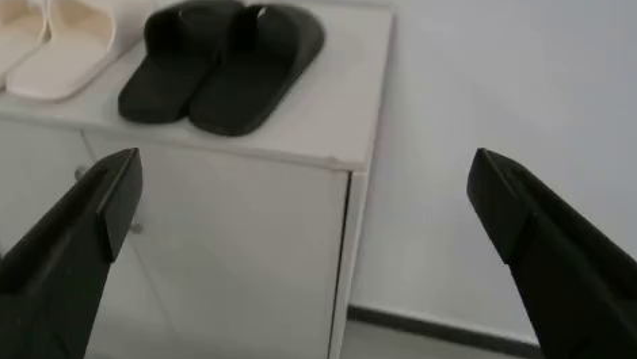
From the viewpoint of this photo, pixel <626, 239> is 788 mm away.
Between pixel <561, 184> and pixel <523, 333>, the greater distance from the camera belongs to pixel <523, 333>.
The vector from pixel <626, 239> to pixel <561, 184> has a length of 176 mm.
